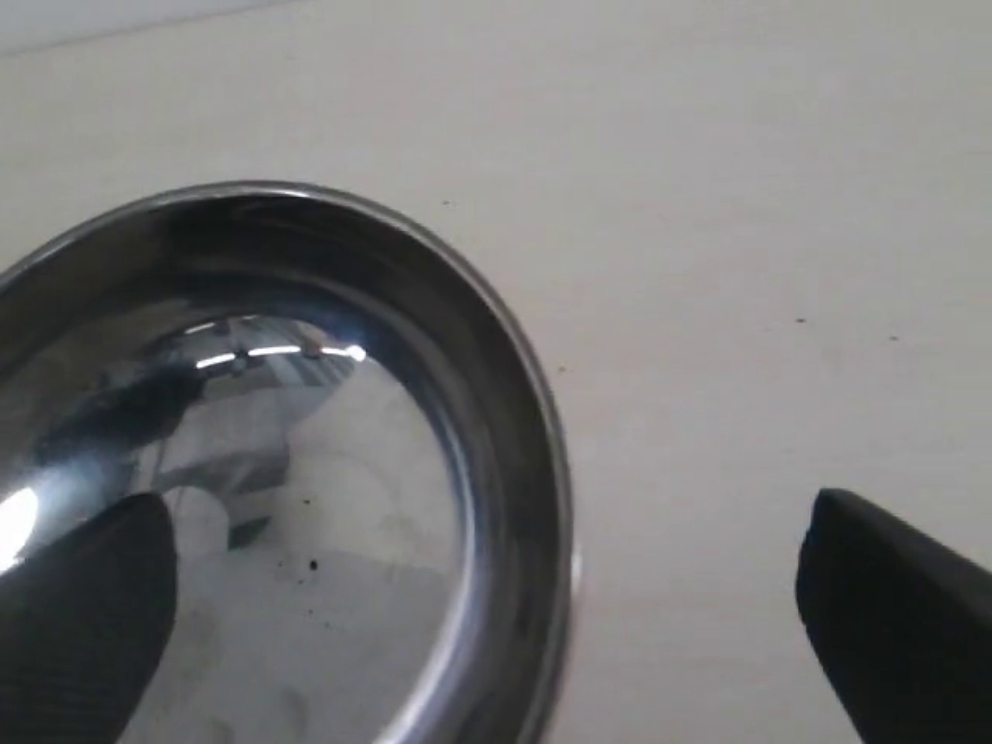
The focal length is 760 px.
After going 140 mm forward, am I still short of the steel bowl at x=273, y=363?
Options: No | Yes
No

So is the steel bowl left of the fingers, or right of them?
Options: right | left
left

